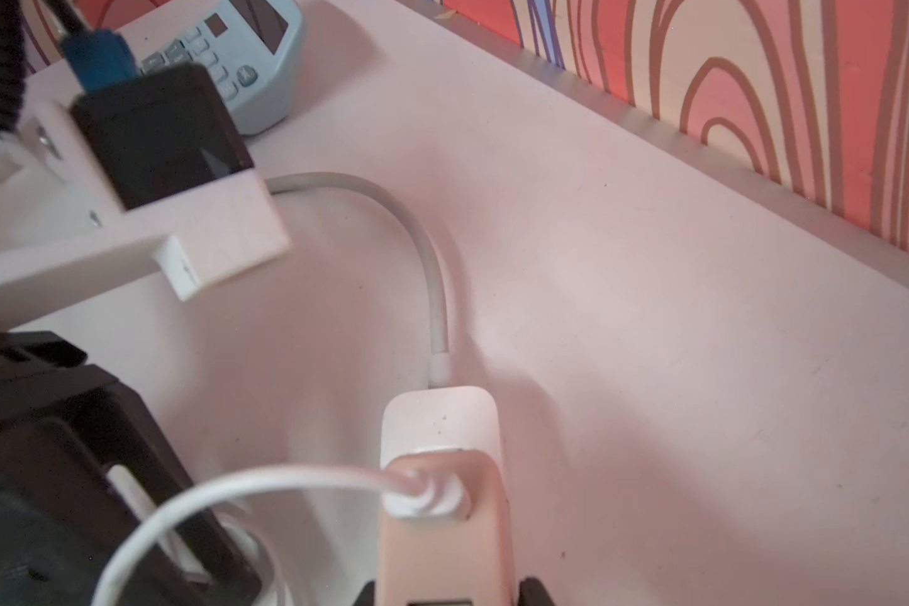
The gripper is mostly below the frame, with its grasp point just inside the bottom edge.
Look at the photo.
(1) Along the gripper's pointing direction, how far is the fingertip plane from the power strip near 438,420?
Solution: The power strip near 438,420: 5.7 centimeters.
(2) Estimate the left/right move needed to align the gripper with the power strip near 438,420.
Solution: Estimate: 0.8 centimeters to the left.
